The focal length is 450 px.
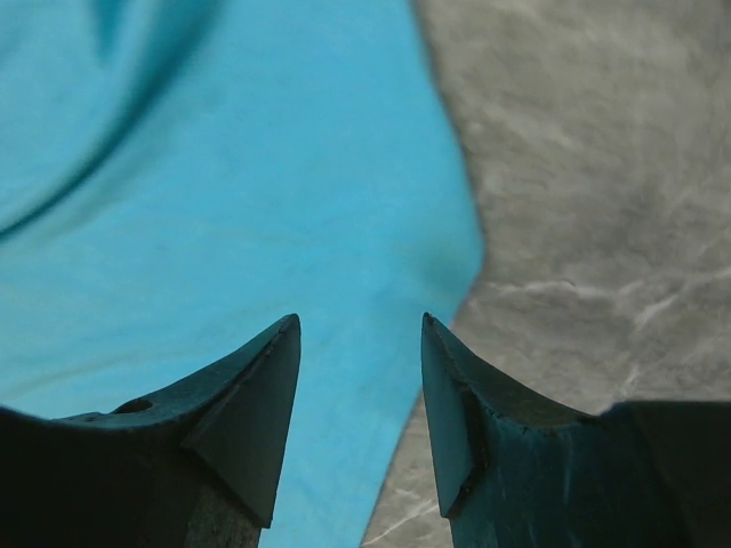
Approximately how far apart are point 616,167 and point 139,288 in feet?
0.756

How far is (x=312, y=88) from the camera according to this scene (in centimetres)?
18.8

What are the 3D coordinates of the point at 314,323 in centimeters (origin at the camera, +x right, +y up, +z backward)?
(-3.0, -2.6, -22.3)

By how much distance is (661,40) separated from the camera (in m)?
0.169

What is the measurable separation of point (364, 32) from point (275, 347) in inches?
5.29

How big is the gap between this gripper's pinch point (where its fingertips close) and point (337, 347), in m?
0.081

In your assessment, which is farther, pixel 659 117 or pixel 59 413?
pixel 59 413

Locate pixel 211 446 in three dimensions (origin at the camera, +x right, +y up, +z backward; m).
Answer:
(-0.026, -0.028, -0.071)

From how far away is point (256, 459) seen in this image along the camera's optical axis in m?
0.097

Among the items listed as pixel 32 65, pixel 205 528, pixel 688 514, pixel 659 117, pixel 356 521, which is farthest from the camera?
pixel 356 521

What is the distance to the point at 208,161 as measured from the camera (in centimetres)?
20.3

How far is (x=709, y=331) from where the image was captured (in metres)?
0.202

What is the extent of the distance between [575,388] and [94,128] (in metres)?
0.259

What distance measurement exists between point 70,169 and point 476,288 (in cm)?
20.1

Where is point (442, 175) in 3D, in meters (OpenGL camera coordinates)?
(0.029, 0.042, -0.194)

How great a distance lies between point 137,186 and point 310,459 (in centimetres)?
16.9

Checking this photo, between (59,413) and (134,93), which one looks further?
(59,413)

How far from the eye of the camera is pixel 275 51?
0.609ft

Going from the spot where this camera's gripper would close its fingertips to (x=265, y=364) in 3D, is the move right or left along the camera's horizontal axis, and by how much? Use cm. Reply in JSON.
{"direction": "left", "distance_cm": 2.0}

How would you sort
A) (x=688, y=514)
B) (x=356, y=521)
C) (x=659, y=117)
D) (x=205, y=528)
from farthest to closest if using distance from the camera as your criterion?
1. (x=356, y=521)
2. (x=659, y=117)
3. (x=205, y=528)
4. (x=688, y=514)

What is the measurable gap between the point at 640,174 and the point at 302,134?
0.143 m

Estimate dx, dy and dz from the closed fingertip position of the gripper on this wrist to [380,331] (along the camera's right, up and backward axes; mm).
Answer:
(9, -11, -71)

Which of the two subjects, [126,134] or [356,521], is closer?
[126,134]

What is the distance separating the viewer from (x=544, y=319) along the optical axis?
20.9cm

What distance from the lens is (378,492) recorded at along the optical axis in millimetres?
253

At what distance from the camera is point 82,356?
24.7 centimetres

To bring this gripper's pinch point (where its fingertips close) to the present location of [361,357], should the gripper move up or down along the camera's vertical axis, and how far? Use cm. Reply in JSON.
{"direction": "down", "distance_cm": 2.5}
